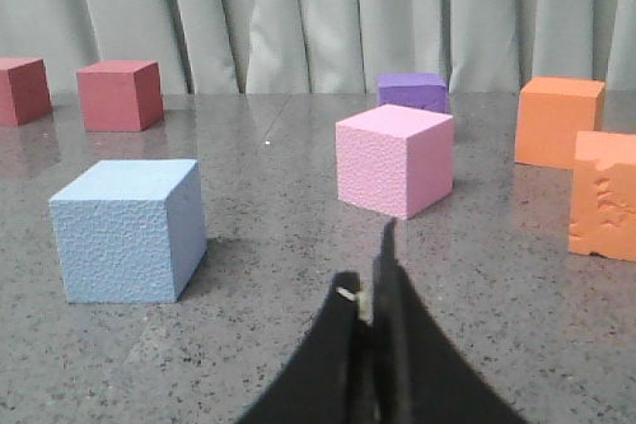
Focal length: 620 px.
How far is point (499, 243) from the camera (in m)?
0.390
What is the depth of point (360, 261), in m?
0.373
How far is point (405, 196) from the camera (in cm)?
42.0
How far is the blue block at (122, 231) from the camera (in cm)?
33.9
